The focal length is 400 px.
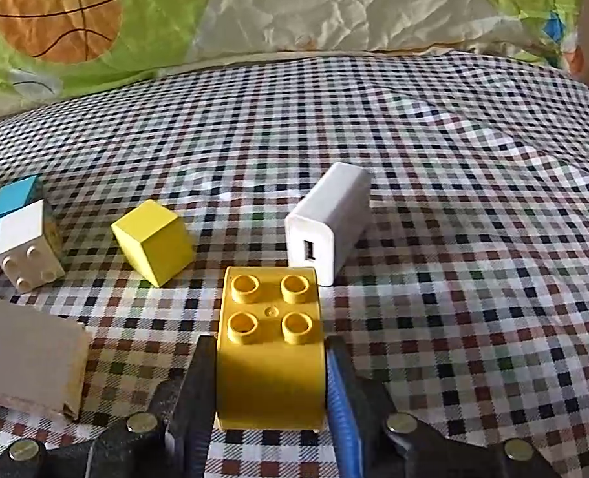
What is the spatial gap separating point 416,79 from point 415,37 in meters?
0.079

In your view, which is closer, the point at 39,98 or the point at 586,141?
the point at 586,141

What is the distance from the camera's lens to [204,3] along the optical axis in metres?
0.346

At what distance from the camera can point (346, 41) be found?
1.291 ft

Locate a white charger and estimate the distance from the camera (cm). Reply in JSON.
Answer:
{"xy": [328, 220], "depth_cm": 16.1}

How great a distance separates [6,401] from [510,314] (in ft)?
0.688

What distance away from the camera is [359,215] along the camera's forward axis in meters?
0.186

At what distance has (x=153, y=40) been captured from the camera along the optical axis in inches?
14.28

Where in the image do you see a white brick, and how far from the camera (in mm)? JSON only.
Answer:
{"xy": [28, 246], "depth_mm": 173}

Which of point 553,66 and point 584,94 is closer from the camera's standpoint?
point 584,94

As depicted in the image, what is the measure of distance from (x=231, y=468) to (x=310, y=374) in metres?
0.051

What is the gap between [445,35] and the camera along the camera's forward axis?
0.390 metres

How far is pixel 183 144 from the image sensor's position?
0.292m

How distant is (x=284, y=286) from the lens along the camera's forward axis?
125 millimetres

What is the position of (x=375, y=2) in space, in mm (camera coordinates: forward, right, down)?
(363, 90, -251)

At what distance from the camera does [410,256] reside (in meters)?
0.192

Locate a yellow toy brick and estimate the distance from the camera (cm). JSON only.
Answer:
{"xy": [270, 356], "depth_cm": 10.9}

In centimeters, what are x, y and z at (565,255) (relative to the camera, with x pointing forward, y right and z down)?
(18.4, 15.1, 0.8)

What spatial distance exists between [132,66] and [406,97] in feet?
0.957

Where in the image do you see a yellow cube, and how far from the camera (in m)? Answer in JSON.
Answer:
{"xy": [154, 249], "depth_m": 0.175}

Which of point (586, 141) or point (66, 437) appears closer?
point (66, 437)
